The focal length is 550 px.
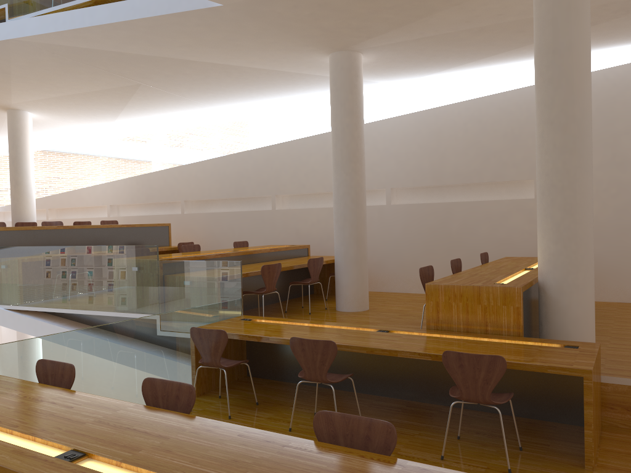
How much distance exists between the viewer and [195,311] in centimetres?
498

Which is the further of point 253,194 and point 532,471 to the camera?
point 253,194

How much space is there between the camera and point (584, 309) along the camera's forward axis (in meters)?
4.36

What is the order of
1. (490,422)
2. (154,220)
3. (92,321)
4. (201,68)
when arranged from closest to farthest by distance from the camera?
(490,422)
(92,321)
(201,68)
(154,220)

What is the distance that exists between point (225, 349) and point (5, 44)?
5.08 meters

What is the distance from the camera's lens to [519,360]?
346 centimetres

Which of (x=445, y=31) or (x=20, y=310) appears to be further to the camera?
(x=20, y=310)

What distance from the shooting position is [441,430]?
12.9ft

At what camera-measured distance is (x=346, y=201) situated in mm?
6842

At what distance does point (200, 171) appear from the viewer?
10555 millimetres

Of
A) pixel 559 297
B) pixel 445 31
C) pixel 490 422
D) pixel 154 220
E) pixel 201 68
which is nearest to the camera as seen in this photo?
pixel 490 422

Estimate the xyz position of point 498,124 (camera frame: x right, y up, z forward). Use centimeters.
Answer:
(258, 158, 770)

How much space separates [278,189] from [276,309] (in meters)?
3.01

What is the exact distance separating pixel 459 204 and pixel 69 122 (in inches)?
319

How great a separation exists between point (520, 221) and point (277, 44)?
13.3 ft

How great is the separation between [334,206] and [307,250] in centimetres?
185

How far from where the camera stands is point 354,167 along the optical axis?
6834mm

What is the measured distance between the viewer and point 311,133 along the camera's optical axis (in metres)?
9.40

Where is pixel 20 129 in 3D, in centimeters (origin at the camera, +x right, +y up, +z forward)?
(-566, 206, 1046)

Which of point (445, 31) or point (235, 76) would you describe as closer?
point (445, 31)

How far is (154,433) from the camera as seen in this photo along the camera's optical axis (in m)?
2.42

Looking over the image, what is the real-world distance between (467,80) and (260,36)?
3.32m

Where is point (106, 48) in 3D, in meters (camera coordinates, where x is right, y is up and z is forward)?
(-2.70, 2.43, 7.06)
